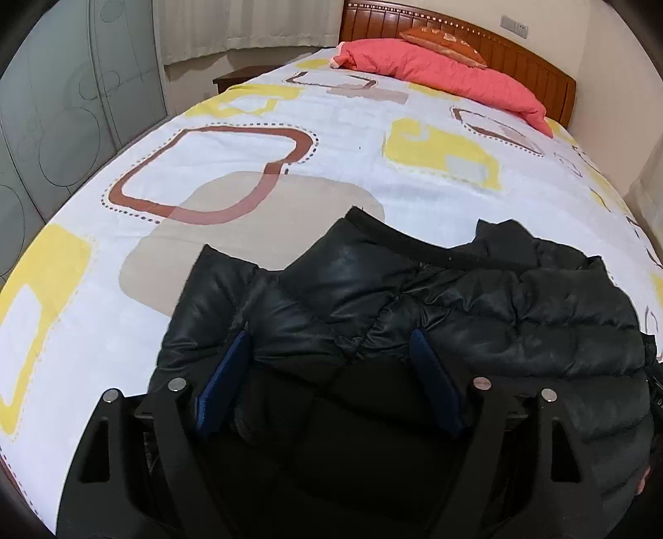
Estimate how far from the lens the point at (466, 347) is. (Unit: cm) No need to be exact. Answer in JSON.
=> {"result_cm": 11}
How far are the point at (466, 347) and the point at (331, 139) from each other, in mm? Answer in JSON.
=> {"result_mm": 278}
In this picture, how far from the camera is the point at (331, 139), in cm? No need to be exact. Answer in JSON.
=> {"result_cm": 29}
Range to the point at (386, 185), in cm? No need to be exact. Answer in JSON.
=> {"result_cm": 24}
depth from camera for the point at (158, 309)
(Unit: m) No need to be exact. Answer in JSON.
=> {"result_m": 0.14}
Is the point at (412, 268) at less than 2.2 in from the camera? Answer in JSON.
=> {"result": false}
